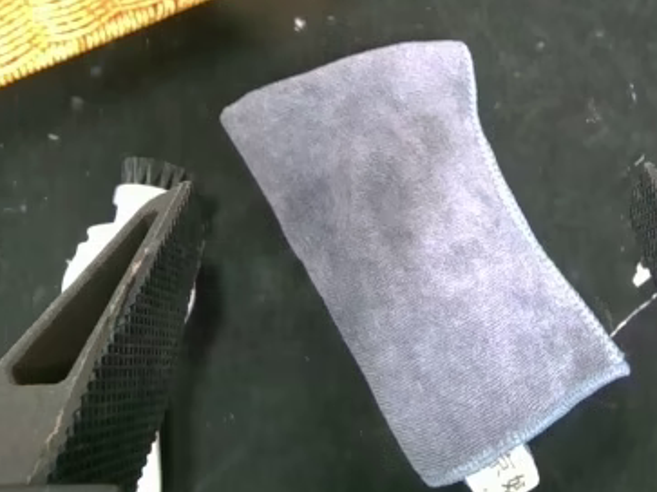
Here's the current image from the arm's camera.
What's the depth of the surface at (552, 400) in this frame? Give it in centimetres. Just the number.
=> 22.8
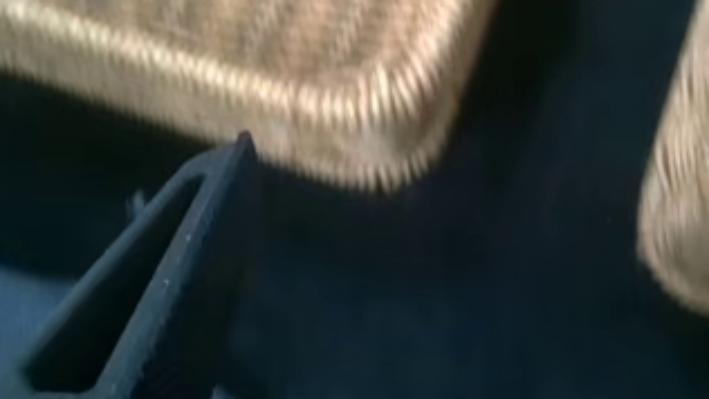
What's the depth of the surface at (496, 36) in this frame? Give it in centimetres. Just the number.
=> 24.7
